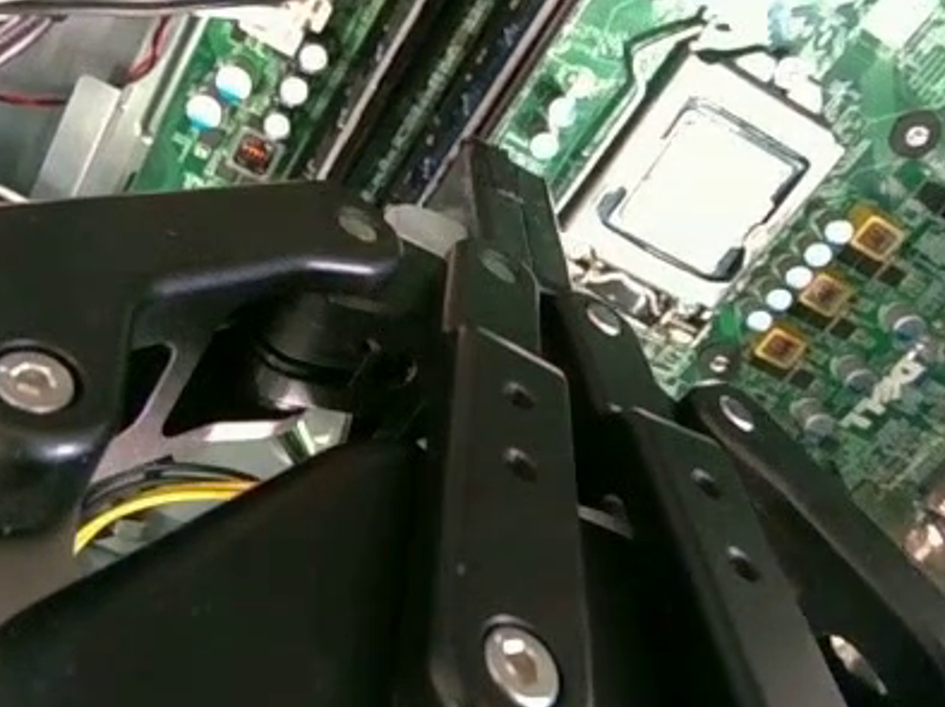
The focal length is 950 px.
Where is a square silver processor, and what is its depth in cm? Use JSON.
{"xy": [723, 161], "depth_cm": 22.2}
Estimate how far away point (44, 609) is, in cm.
6.2
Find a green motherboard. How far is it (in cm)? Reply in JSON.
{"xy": [927, 152], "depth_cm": 22.5}
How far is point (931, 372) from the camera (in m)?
0.257
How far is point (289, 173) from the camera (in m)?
0.223
